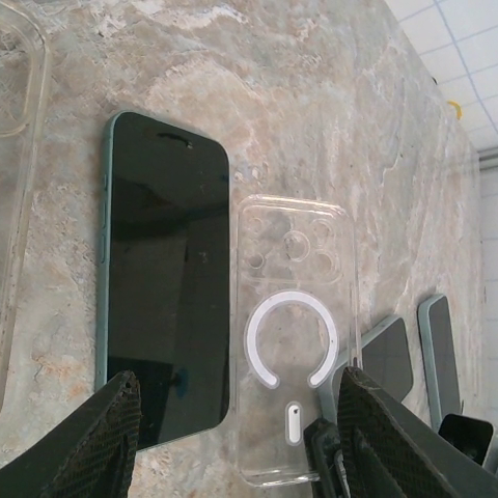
the phone at (163, 287) depth from viewpoint - 18 centimetres.
the phone at (163, 287) maximum length - 15 centimetres.
